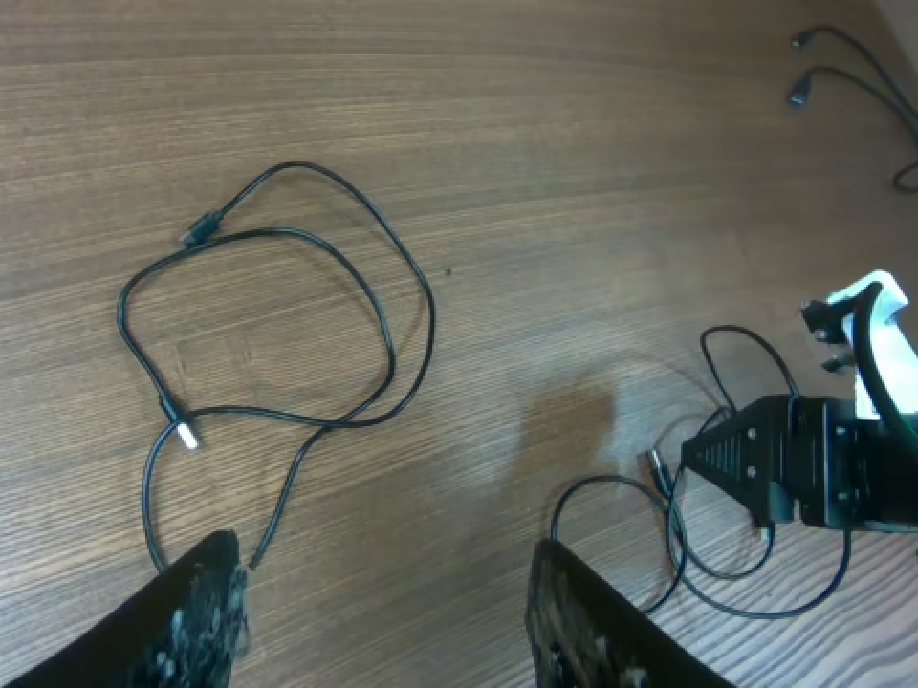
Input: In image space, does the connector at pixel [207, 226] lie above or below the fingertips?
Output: above
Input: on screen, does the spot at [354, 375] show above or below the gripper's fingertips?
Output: above
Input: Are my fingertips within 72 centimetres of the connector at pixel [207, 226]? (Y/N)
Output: Y
